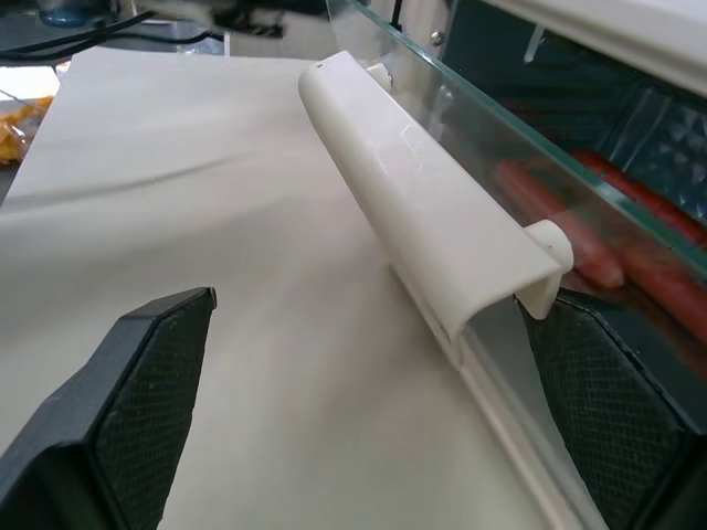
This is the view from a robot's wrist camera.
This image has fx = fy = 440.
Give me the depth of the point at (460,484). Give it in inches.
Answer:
7.0 inches
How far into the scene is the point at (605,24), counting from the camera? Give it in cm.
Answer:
12.6 centimeters
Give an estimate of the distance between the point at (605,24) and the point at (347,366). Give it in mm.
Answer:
168 millimeters
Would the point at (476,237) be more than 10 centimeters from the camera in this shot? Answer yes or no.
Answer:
No
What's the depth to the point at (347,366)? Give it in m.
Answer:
0.215 meters
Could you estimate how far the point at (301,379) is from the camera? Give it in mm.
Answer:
208 millimeters
